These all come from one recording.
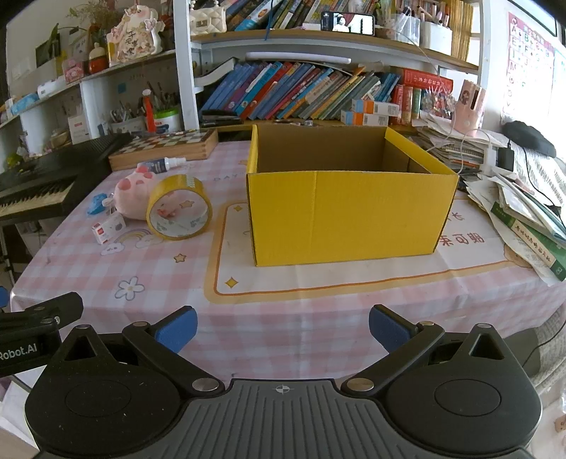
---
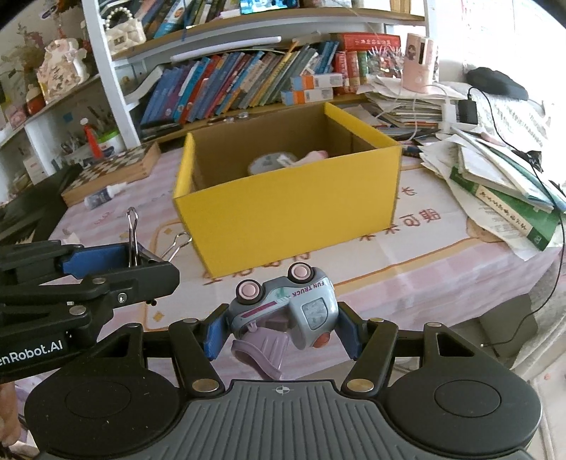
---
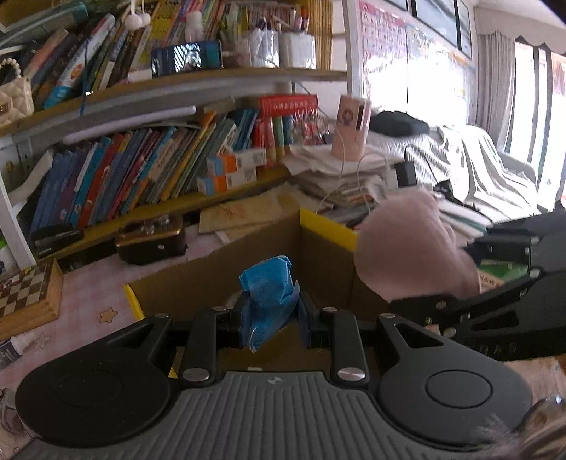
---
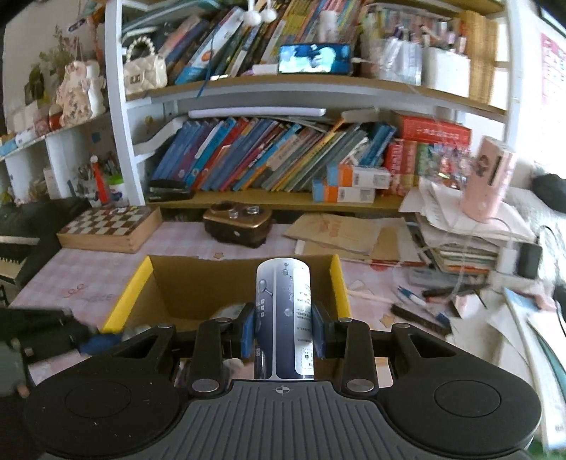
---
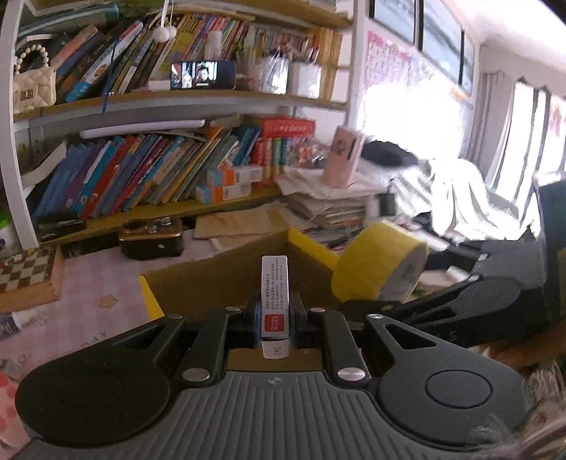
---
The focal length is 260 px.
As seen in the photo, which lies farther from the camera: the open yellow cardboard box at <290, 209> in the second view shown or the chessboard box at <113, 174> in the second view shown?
the chessboard box
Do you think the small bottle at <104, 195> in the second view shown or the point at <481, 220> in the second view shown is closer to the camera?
the point at <481, 220> in the second view shown
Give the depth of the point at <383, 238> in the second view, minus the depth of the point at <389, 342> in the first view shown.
21.3 cm
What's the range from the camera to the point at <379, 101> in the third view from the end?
121.2 cm
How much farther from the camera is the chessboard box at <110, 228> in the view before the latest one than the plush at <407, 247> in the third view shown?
36.0 cm
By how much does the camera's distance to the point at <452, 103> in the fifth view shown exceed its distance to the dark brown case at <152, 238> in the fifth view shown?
138.7 cm
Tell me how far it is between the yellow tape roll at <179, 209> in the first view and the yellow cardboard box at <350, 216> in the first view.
28.6 cm
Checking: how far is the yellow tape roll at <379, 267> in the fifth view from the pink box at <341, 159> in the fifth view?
54.3 cm
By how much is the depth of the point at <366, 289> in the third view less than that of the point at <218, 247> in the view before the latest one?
23.0 cm
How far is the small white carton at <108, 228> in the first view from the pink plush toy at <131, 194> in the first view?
6.8 cm
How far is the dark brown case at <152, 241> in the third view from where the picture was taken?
43.4 cm
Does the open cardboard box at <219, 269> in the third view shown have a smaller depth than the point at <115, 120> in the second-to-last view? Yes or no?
yes
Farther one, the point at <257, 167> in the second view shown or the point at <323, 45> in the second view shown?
the point at <323, 45> in the second view shown
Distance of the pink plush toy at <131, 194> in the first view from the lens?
34.5 cm
